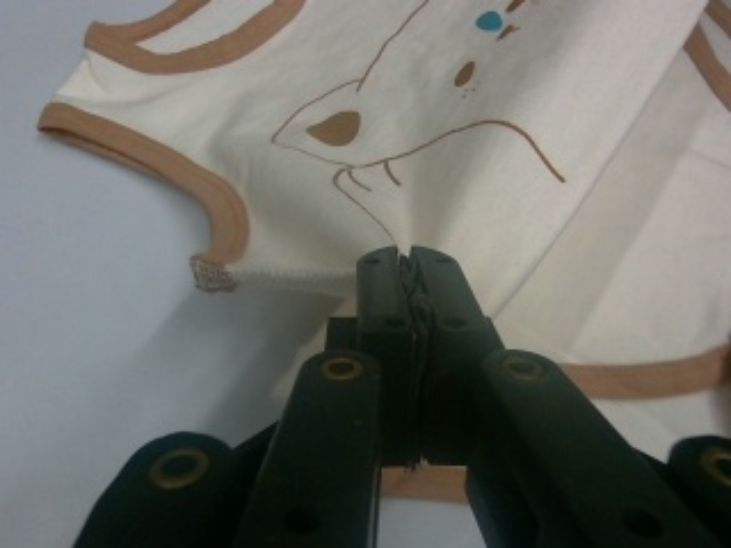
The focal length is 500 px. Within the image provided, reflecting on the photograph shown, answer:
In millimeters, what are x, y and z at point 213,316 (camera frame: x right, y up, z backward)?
(-55, -15, -178)

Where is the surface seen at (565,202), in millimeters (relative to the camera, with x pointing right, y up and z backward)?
(54, 19, -135)

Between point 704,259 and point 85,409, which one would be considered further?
point 704,259

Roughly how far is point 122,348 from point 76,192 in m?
0.070

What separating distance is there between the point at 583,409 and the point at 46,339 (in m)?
0.179

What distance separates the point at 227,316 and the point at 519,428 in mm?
135

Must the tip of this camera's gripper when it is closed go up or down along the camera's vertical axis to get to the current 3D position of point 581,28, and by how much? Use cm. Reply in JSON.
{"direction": "up", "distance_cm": 8.2}

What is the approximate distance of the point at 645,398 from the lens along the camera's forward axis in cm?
16.9

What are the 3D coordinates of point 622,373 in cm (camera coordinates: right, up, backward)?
(8.9, -3.4, -17.2)

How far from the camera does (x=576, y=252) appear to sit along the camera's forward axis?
190 mm

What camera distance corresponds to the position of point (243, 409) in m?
0.166

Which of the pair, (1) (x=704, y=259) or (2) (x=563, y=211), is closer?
(2) (x=563, y=211)

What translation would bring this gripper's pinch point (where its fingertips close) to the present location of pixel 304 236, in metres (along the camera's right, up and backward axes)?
(-0.028, 0.020, -0.051)

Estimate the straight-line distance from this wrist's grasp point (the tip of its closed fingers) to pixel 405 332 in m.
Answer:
0.034

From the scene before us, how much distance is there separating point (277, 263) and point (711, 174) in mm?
181

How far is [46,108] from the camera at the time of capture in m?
0.209

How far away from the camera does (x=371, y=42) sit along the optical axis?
21.9cm

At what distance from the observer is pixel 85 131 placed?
0.670ft

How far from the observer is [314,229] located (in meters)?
0.162

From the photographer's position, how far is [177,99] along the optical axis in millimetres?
215

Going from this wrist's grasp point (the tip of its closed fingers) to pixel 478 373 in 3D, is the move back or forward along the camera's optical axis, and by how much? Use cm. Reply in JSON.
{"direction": "back", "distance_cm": 4.0}

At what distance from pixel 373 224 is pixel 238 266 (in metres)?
0.054

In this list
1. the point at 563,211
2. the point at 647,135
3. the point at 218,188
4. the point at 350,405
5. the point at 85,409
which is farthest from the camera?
the point at 647,135

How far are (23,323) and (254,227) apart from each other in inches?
3.55

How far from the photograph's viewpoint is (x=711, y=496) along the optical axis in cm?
5.5

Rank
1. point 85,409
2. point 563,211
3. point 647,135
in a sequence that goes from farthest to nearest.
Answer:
point 647,135, point 85,409, point 563,211
